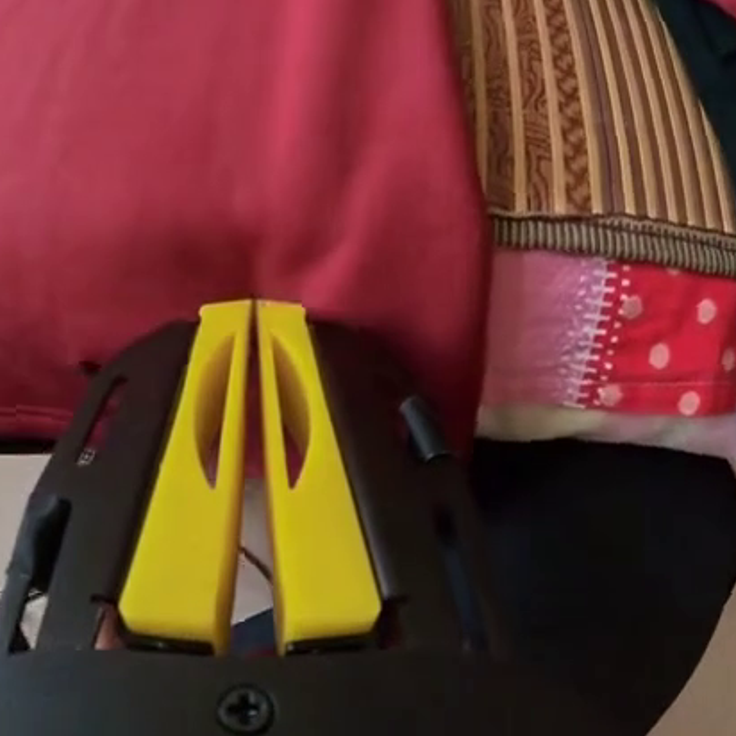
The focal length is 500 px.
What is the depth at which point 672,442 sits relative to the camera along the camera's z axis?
0.183 meters

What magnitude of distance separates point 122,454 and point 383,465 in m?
0.044

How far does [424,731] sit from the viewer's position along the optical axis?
0.048 m

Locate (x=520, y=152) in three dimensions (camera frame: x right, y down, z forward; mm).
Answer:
(58, -75, 170)

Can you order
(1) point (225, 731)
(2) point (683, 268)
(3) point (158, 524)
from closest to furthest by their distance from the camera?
(1) point (225, 731) → (3) point (158, 524) → (2) point (683, 268)

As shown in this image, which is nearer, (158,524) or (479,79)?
(158,524)

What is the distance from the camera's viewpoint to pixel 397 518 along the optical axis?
7.7cm

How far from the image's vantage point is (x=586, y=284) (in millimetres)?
167

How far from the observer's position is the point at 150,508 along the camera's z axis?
0.231 feet

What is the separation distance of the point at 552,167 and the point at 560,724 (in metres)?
0.169

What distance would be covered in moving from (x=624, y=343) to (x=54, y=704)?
0.605 ft

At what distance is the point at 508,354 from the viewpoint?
17.6 cm

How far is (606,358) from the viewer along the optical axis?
0.173m

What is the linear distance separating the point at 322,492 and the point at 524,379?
0.118 meters

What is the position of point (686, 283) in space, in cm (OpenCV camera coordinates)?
(11.6, -2.7, 16.4)

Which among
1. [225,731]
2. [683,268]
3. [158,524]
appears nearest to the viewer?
[225,731]

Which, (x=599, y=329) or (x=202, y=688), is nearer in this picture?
(x=202, y=688)

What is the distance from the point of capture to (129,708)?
0.042 metres

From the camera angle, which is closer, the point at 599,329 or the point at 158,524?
the point at 158,524

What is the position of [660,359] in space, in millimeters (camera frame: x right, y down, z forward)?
(106, -1, 169)

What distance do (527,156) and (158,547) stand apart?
17.1 centimetres

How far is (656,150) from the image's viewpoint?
0.170 metres

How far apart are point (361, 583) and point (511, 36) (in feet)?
0.681
